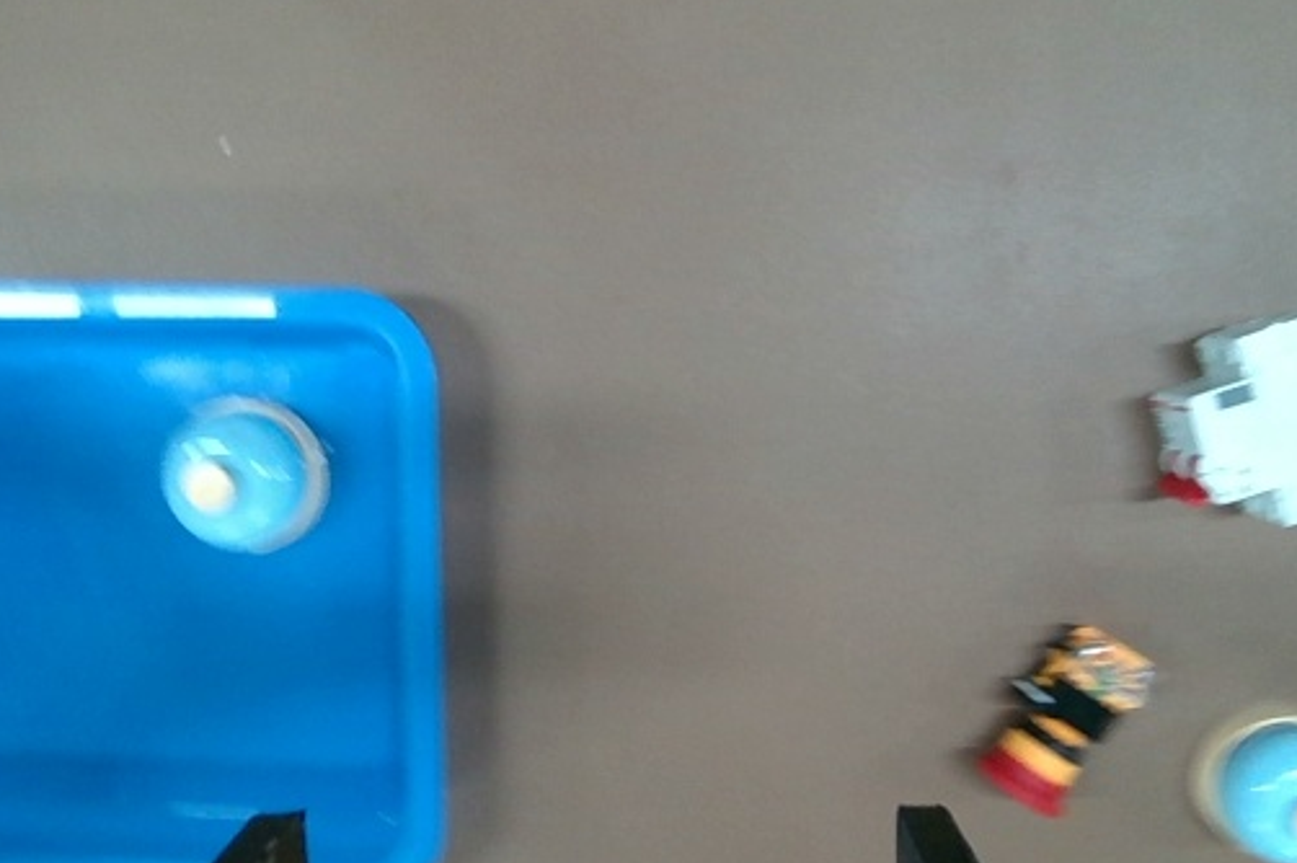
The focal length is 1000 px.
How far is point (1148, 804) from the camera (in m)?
0.44
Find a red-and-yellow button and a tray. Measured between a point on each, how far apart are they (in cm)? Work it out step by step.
Red-and-yellow button: at (1073, 717), depth ~ 40.6 cm
Tray: at (417, 618), depth ~ 41.3 cm
Difference in the image plane ~ 27.2 cm
Depth difference = 41.3 - 40.6 = 0.7 cm
Total distance = sqrt(difference in the image plane**2 + depth difference**2) = sqrt(27.2**2 + 0.7**2) = 27.2 cm
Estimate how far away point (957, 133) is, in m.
0.41
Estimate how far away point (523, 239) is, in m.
0.42
